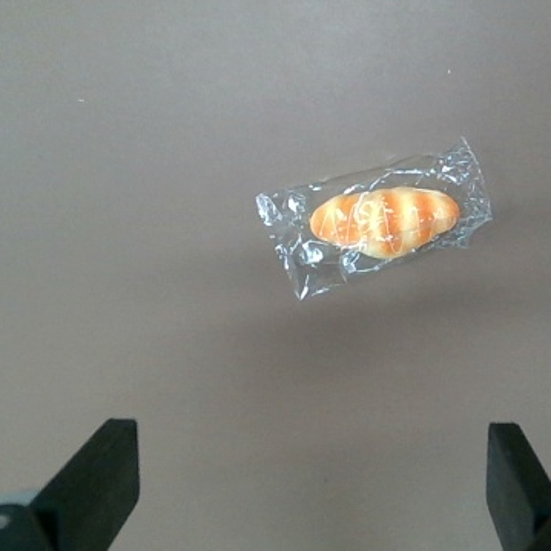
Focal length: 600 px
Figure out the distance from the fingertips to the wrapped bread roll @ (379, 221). 35.7 cm
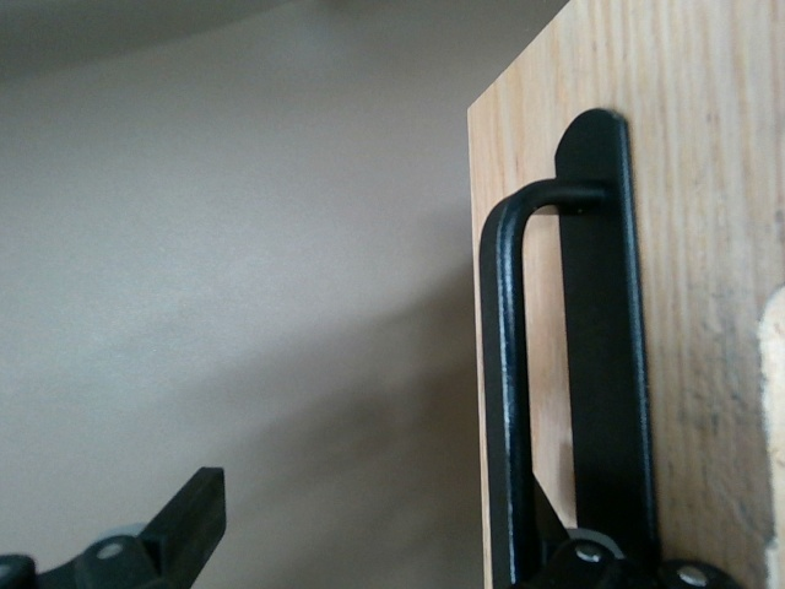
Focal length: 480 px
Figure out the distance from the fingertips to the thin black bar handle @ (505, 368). 7.5 cm
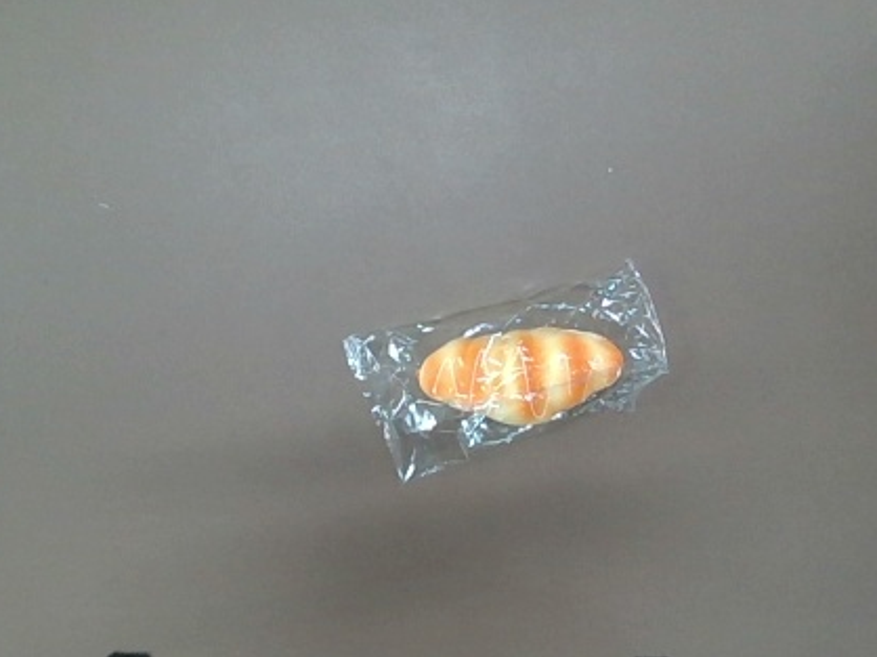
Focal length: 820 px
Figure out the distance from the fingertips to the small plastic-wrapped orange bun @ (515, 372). 35.9 cm
